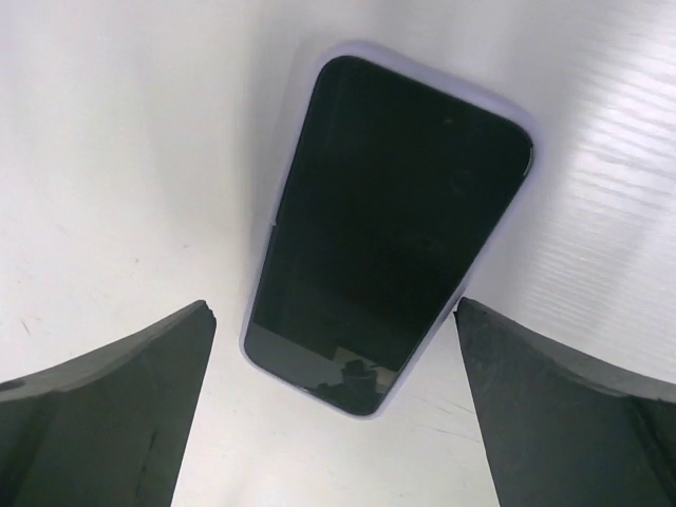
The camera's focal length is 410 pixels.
How far is the spot at column 230, row 391 from me, looking through this camera (inches)? Roughly is fine. -> 9
How far is the spot at column 445, row 461 from me, looking through this camera (inches)? Roughly is fine. -> 8
How far is the spot at column 184, row 170 from me, looking through this camera (inches)? Roughly is fine. -> 7
How far is the spot at column 380, row 150 from me, looking through this camera (inches)? Roughly is fine. -> 5
How far is the spot at column 290, row 335 from me, looking through this camera (inches)? Roughly is fine. -> 7
How far is the spot at column 420, row 383 from me, looking through this camera (inches)? Roughly is fine. -> 7
